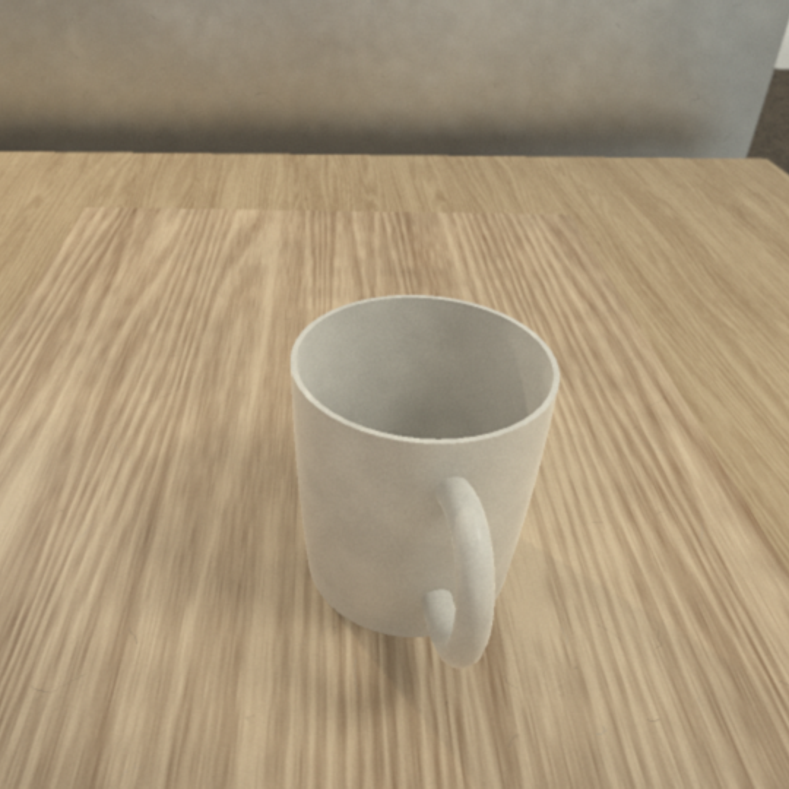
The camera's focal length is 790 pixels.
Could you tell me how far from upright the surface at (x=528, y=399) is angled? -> Approximately 2°
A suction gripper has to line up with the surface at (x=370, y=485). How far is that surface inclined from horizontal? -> Approximately 88°
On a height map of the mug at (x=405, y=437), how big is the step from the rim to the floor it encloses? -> Approximately 0.08 m
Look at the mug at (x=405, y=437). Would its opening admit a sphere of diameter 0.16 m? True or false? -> False
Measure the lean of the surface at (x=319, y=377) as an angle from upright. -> Approximately 2°
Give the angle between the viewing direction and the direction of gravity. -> Approximately 54°
